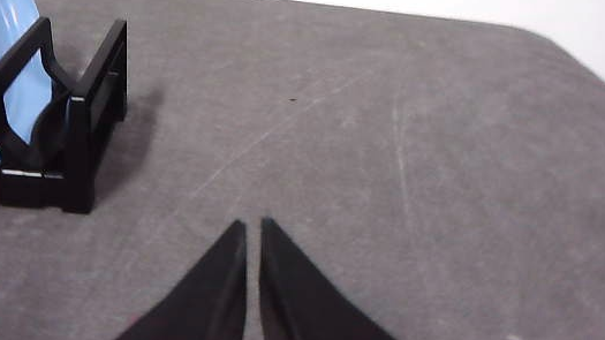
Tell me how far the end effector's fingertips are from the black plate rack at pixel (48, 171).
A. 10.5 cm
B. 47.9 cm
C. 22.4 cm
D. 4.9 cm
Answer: C. 22.4 cm
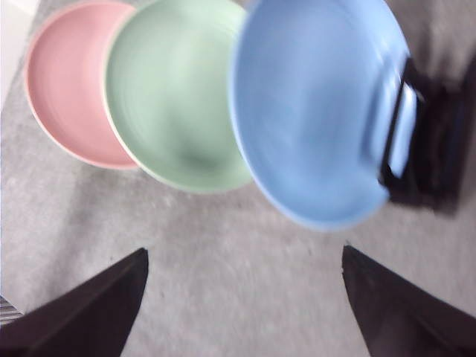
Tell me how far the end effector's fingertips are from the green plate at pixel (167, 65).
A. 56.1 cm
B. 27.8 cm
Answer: B. 27.8 cm
